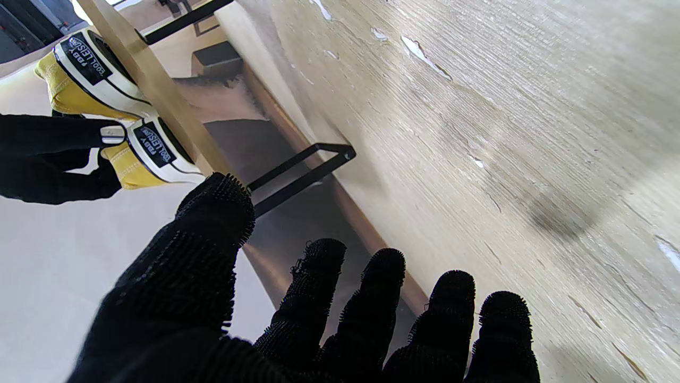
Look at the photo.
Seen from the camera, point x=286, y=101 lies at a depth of 58.6 cm.
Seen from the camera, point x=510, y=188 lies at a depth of 14.9 cm.
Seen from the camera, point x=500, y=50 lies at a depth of 11.1 cm.
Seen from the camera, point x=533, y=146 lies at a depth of 12.2 cm.
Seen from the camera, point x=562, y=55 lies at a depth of 9.2 cm.
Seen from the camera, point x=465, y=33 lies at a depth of 12.1 cm.
